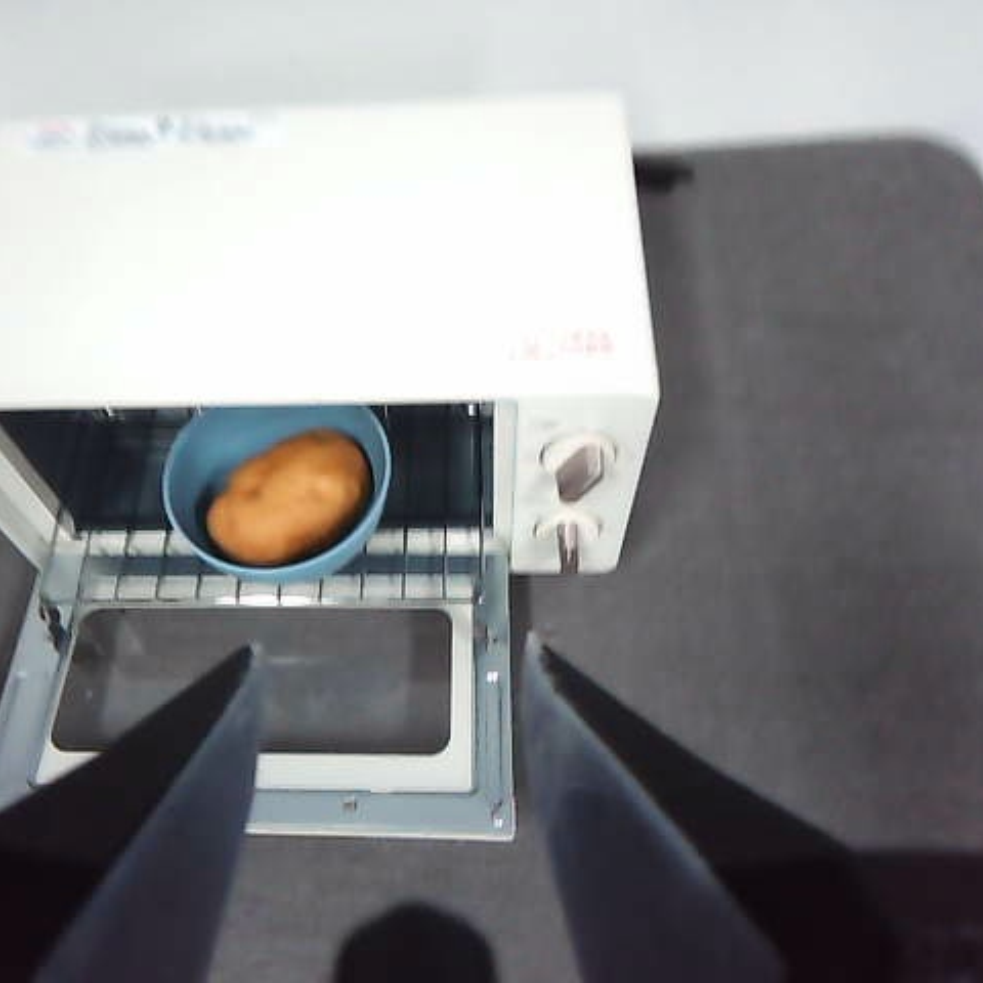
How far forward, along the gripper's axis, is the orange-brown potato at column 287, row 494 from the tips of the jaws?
Around 32.8 centimeters forward.
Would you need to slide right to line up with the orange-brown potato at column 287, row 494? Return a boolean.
False
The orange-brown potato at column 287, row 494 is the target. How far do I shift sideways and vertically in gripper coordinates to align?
Move the gripper 5.9 centimeters left and 10.3 centimeters down.
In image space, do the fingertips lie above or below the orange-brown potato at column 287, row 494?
In the picture, the fingertips are below the orange-brown potato at column 287, row 494.
